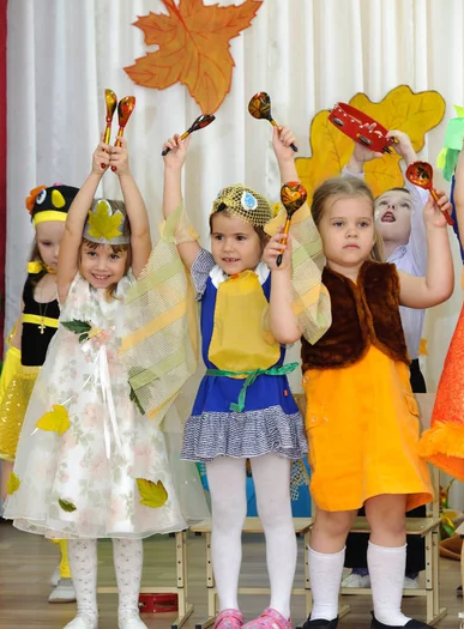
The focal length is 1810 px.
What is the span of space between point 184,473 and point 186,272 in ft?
1.81

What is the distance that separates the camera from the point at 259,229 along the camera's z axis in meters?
4.65

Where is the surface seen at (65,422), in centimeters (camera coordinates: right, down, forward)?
(-43, 28, 462)

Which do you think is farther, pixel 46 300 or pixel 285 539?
pixel 46 300

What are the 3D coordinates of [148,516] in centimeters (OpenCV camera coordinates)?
(-21, 51, 458)

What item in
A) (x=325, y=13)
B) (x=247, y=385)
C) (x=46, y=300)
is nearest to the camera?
(x=247, y=385)

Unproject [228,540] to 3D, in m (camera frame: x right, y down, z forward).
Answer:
(-0.01, 0.57, 4.52)

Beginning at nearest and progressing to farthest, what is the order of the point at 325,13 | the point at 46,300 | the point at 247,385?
the point at 247,385 → the point at 46,300 → the point at 325,13

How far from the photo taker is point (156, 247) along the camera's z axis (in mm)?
4691

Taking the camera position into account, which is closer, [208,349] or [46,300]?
[208,349]

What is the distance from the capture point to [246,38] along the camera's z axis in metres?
7.38

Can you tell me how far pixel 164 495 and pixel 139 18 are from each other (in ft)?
10.6

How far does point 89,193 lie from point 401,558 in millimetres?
1228

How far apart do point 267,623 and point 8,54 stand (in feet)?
12.2

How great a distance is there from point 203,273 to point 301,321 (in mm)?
400

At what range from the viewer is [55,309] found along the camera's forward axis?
18.6 feet

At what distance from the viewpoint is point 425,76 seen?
23.9ft

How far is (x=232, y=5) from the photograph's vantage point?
24.0 ft

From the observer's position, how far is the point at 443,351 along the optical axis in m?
7.32

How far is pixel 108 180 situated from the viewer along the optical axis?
746cm

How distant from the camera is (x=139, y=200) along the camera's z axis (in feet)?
15.8

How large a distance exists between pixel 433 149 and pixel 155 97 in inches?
45.6

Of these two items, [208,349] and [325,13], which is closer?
[208,349]
